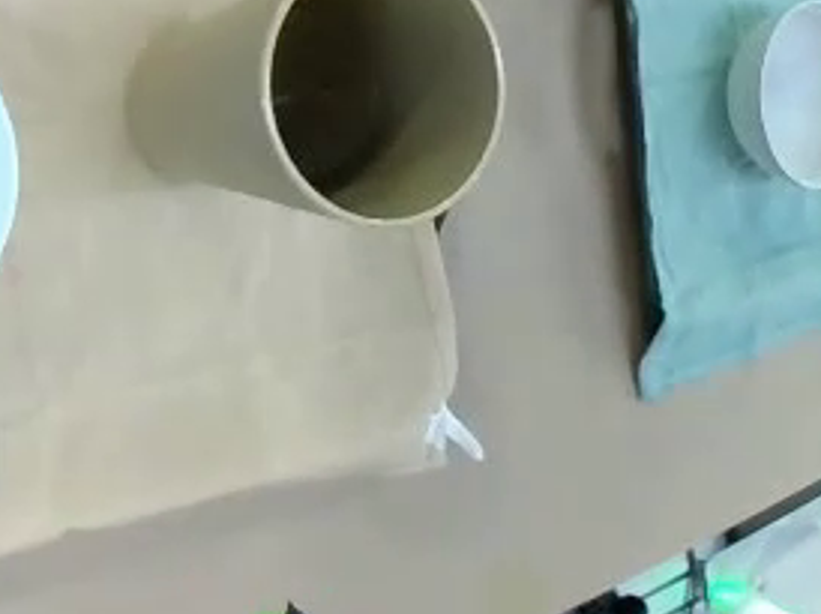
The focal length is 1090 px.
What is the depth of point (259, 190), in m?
0.338
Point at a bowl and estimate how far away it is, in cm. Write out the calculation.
Pixel: (801, 70)
Edges: (793, 8), (806, 187)
Size in pixels = sqrt((806 - 793)**2 + (187 - 8)**2) = 179 px
True size ~ 11.1 cm
Distance from the camera = focal length * true size / size in pixels = 1090 * 11.1 / 179 = 67.6 cm
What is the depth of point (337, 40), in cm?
40.0
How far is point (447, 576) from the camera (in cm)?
55.4
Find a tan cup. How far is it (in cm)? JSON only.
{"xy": [343, 94], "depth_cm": 41.9}
